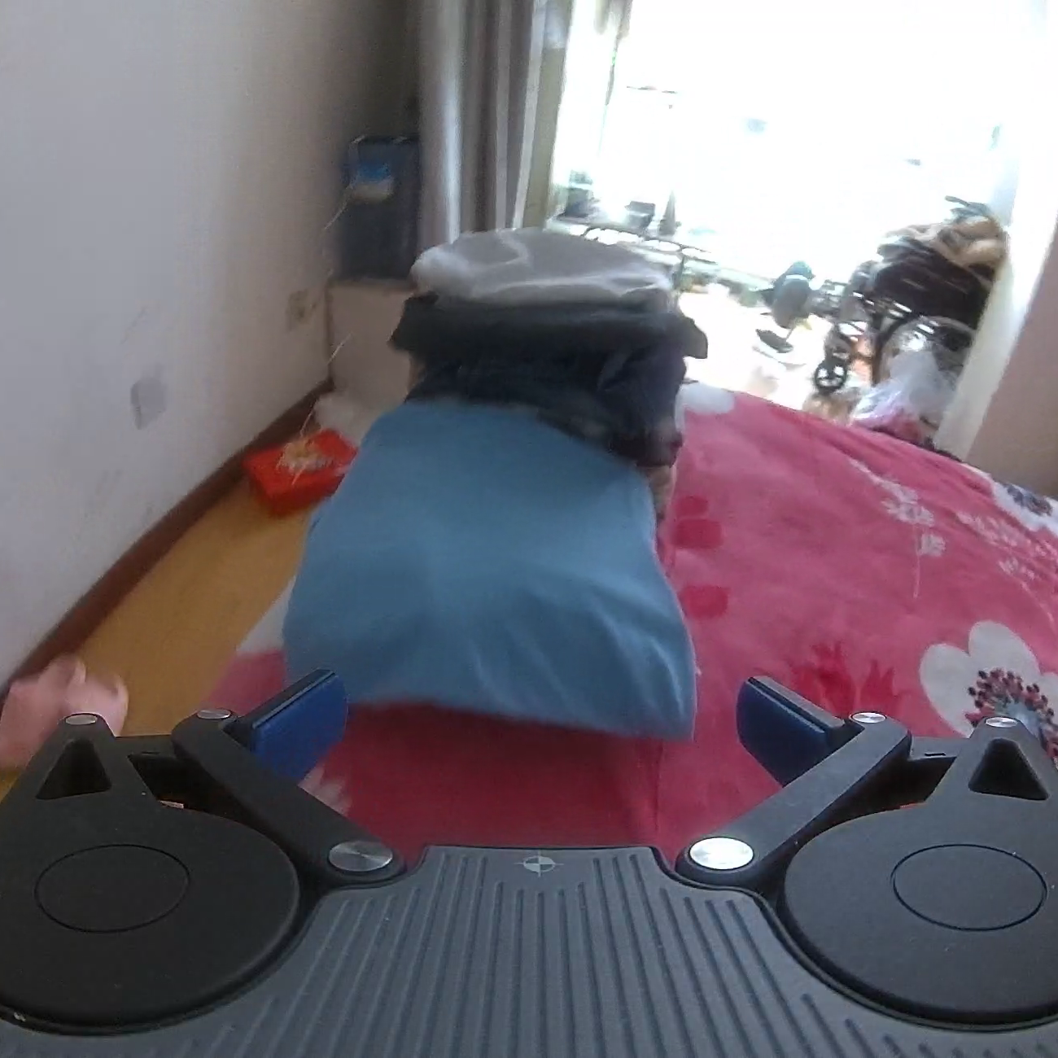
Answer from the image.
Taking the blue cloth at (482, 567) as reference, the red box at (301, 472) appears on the left side in the photo.
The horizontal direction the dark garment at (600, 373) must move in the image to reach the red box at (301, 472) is left.
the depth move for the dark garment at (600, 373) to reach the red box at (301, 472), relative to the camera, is farther
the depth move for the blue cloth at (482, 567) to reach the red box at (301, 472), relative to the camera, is farther
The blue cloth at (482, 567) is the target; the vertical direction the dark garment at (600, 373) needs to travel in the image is down.
